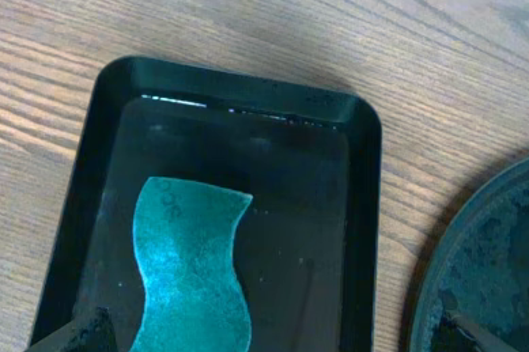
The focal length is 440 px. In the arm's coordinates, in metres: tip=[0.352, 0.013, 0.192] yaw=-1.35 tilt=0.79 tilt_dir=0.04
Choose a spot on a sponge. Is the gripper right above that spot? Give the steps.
Sponge: pixel (188, 351)
Going straight down, the gripper lands at: (220, 326)
Gap right in the picture ≈ -0.017 m
Gap up in the picture ≈ -0.014 m
Picture right, in the arm's axes = (cos(yaw), sin(yaw)) = (cos(-1.35), sin(-1.35)) = (0.219, -0.976)
Picture up, in the arm's axes = (-sin(yaw), cos(yaw)) = (0.976, 0.219)
Move = gap right · picture right + gap up · picture up = -0.017 · (0.219, -0.976) + (-0.014) · (0.976, 0.219) = (-0.017, 0.014) m
New position = tip + move = (0.352, 0.013) + (-0.017, 0.014) = (0.335, 0.027) m
Length of the move = √((-0.017)² + 0.014²) = 0.022 m
Lined up (within 0.02 m)? 0.022 ≥ 0.02, so no
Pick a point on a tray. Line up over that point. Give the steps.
Tray: pixel (267, 137)
Going straight down, the gripper lands at: (220, 326)
Gap right in the picture ≈ 0.029 m
Gap up in the picture ≈ 0.131 m
Picture right, in the arm's axes = (cos(yaw), sin(yaw)) = (cos(-1.35), sin(-1.35)) = (0.219, -0.976)
Picture up, in the arm's axes = (-sin(yaw), cos(yaw)) = (0.976, 0.219)
Move = gap right · picture right + gap up · picture up = 0.029 · (0.219, -0.976) + 0.131 · (0.976, 0.219) = (0.134, 0.000) m
New position = tip + move = (0.352, 0.013) + (0.134, 0.000) = (0.486, 0.013) m
Length of the move = √(0.134² + 0.000²) = 0.134 m
Lined up before moving (within 0.02 m)? 0.134 ≥ 0.02, so no
